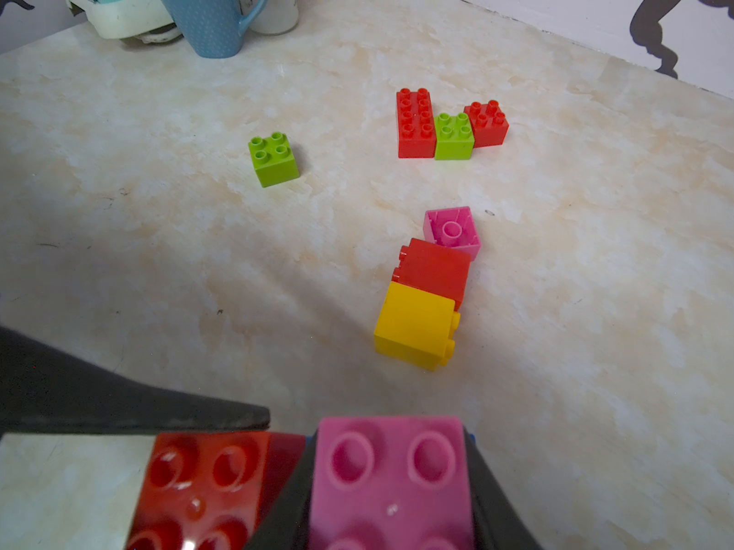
Because of the small red brick located at (486, 124), which side of the frame is the risky lane, right or left?
right
To check whether a tray fits between them, you run a ruler from the lone green brick located at (273, 159) toward the yellow brick located at (413, 324). Which way in the picture does it point, left or right?
right
Does the yellow brick located at (413, 324) fail to be farther from the lens than the small red brick located at (486, 124)?
yes
Mirror this picture across its vertical midline: is the small red brick located at (486, 124) now right or left of centre?
left
Suppose a detector swapped the horizontal pixel positions of the lone green brick located at (273, 159) and the yellow brick located at (413, 324), with x growing rightward. Would the x-value it gives the lone green brick located at (273, 159) be too large or too small?
too large
A curtain is raised over the photo from its bottom edge. Which of the small red brick located at (486, 124) or the yellow brick located at (413, 324) gets covered first?
the yellow brick
